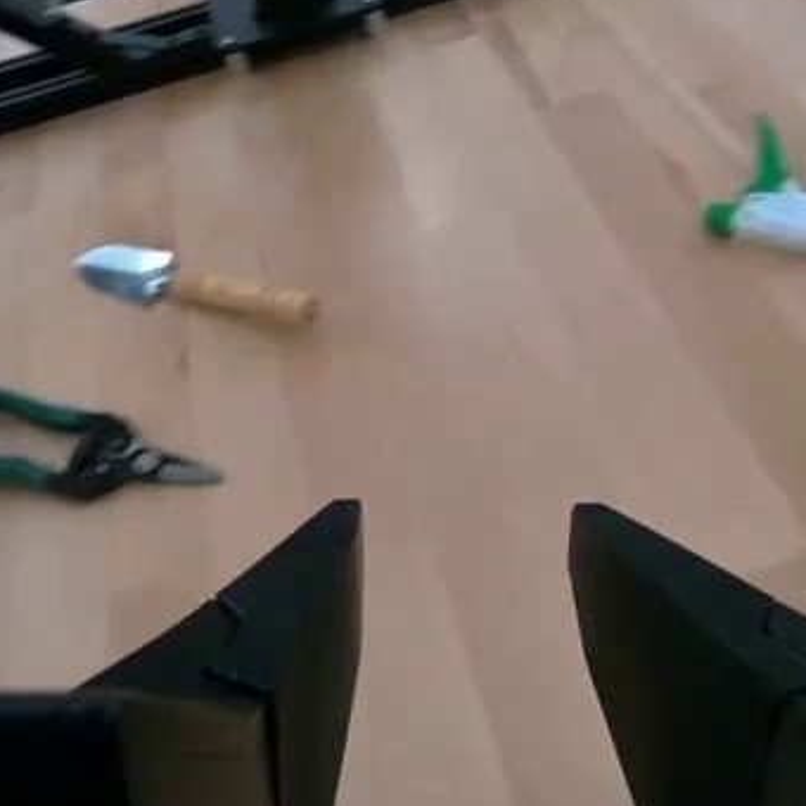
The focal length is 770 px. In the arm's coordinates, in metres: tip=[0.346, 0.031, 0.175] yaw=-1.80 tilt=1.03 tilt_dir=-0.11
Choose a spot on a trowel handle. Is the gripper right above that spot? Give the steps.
Trowel handle: pixel (226, 292)
Going straight down, the gripper lands at: (543, 798)
Offset right in the picture ≈ -0.139 m
Offset up in the picture ≈ 0.241 m
Picture right, in the arm's axes = (cos(yaw), sin(yaw)) = (cos(-1.80), sin(-1.80)) = (-0.227, -0.974)
Picture up, in the arm's axes = (-sin(yaw), cos(yaw)) = (0.974, -0.227)
Move = offset right × picture right + offset up × picture up = -0.139 × (-0.227, -0.974) + 0.241 × (0.974, -0.227) = (0.266, 0.081) m
Goal = tip + move = (0.346, 0.031) + (0.266, 0.081) = (0.612, 0.112) m
Length of the move = √(0.266² + 0.081²) = 0.278 m
Lined up (within 0.02 m)? 0.278 ≥ 0.02, so no
